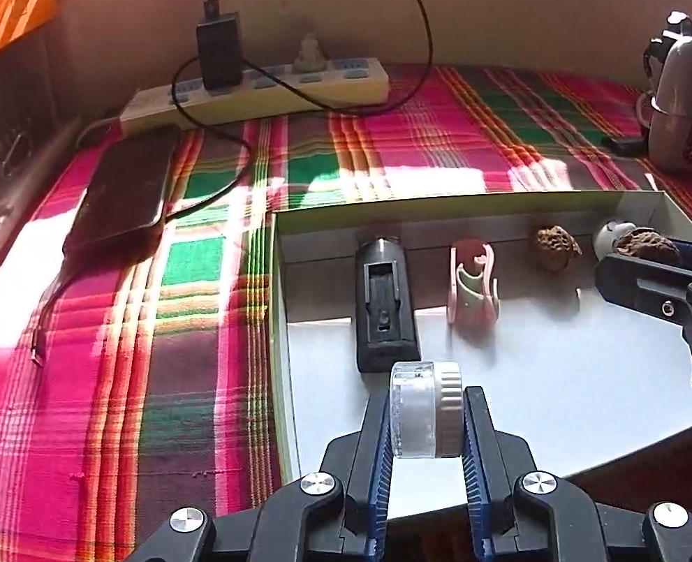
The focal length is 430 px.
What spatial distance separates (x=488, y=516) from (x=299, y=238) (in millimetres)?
170

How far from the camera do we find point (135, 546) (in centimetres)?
13.3

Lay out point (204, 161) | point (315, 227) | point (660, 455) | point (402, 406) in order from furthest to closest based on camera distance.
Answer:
1. point (204, 161)
2. point (315, 227)
3. point (660, 455)
4. point (402, 406)

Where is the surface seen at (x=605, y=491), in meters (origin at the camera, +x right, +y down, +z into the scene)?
(0.102, 0.087, 0.136)

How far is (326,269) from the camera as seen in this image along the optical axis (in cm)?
22.5

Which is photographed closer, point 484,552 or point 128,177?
point 484,552

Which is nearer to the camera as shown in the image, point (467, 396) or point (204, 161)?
point (467, 396)

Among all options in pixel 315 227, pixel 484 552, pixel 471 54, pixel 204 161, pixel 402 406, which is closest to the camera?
pixel 484 552

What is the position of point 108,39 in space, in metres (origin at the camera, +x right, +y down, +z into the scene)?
(-0.296, -0.280, 0.396)

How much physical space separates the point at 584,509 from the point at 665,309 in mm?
81

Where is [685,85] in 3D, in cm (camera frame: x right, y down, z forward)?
(26.9, -16.8, 24.5)

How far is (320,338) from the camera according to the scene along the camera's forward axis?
196 millimetres

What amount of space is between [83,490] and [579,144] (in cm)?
43.4

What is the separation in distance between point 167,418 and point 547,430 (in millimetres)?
164

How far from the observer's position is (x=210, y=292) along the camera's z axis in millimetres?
223

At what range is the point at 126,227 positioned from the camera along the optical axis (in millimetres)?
246

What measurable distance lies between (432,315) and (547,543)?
0.146m

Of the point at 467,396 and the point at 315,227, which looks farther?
the point at 315,227

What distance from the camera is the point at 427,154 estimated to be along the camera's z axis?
0.308 metres

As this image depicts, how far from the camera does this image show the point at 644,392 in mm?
164

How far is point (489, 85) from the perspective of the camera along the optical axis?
1.396 ft

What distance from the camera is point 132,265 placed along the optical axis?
0.239 meters

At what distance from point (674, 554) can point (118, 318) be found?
24.6cm
